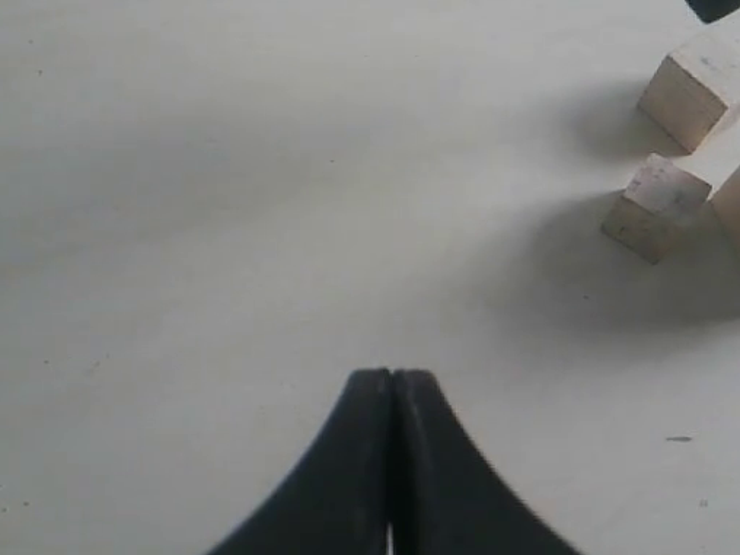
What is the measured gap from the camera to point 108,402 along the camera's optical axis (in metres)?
0.38

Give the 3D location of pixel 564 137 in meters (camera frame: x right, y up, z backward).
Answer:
(0.127, 0.091, -0.461)

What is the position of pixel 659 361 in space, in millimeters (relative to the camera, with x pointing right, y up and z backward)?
(160, -47, -399)

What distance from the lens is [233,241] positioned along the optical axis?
1.369 feet

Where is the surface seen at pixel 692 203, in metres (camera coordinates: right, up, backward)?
(0.180, 0.042, -0.396)

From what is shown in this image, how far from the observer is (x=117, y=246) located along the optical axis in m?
0.41

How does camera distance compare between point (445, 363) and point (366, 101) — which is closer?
point (445, 363)

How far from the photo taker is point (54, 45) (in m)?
0.47

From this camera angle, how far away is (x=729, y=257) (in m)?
0.43

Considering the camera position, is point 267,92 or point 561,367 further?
point 267,92

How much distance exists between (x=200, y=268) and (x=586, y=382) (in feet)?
0.73

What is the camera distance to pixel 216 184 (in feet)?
1.42

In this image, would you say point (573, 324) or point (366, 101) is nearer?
point (573, 324)

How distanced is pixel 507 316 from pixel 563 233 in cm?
6.7

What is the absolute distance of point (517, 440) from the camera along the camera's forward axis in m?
0.38

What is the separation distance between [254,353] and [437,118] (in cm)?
19.4

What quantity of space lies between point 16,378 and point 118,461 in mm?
70

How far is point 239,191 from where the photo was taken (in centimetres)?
43.2

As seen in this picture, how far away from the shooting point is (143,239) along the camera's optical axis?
41.5 cm

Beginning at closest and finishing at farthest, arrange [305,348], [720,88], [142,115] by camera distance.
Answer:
[305,348], [720,88], [142,115]

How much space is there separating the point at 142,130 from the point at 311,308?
0.16 metres

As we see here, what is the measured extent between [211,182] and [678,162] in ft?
0.97

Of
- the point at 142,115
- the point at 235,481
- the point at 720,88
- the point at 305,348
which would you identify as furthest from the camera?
the point at 142,115
